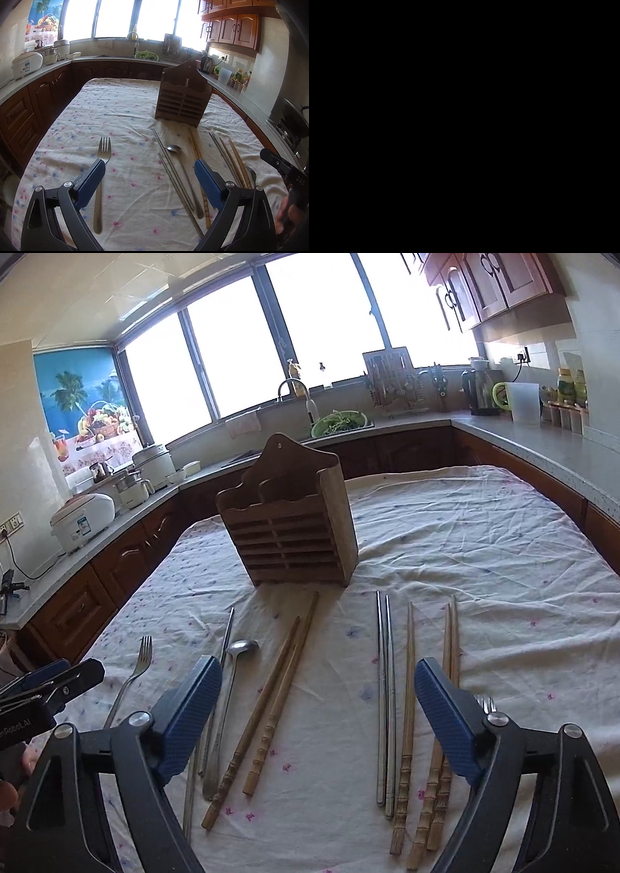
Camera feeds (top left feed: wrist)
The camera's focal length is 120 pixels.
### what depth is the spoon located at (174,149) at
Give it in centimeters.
26.2 cm.

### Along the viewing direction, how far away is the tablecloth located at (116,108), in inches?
14.9 in.

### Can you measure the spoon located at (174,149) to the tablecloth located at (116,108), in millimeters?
231 mm.

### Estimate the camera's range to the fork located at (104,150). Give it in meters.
0.235 m.

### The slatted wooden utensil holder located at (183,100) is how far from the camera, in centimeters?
31.6 cm.

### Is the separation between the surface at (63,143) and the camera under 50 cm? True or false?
True.

